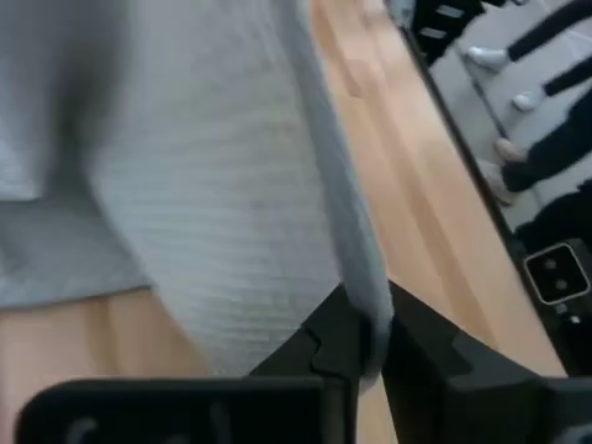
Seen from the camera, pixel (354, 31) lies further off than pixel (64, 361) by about 212 mm.
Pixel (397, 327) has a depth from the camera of 77 mm.
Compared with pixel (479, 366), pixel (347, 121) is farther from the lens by 275 mm.
